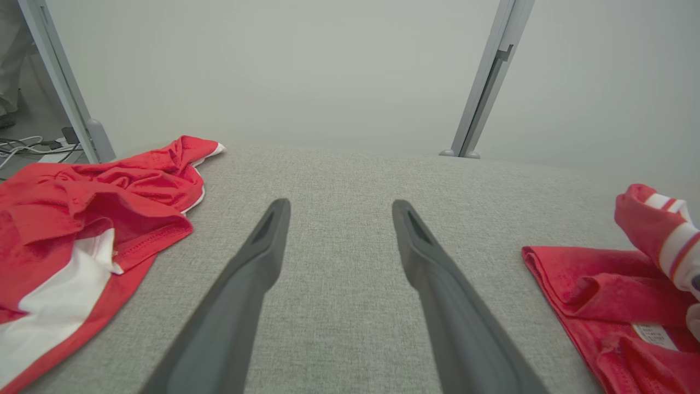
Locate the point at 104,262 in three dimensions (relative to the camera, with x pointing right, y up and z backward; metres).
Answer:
(-0.177, -0.052, -0.188)

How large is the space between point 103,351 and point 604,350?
12.42 inches

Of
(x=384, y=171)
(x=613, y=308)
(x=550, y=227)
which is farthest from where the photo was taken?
(x=384, y=171)

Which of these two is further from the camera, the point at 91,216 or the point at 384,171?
the point at 384,171

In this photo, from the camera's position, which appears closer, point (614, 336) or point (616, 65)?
point (614, 336)

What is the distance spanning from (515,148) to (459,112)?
0.197m

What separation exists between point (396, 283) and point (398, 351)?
50mm

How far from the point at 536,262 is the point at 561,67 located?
58.5cm

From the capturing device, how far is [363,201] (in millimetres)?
288

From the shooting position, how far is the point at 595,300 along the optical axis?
0.180m

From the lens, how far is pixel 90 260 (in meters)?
0.184

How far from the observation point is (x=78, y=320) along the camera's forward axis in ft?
0.523

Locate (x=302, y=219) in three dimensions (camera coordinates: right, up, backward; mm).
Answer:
(-44, -28, -258)

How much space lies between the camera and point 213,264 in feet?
0.694

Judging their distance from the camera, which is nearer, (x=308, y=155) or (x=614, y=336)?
(x=614, y=336)

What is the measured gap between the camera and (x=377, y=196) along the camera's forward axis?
29.8 cm

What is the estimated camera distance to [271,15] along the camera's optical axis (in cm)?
54.1

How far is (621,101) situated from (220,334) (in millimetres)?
916

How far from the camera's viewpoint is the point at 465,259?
0.755 ft

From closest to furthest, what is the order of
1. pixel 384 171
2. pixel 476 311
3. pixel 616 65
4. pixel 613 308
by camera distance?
pixel 476 311
pixel 613 308
pixel 384 171
pixel 616 65

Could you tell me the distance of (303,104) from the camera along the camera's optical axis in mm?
648

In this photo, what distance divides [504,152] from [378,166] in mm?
511

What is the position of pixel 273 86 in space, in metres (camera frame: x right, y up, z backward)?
(-0.174, 0.248, -0.624)
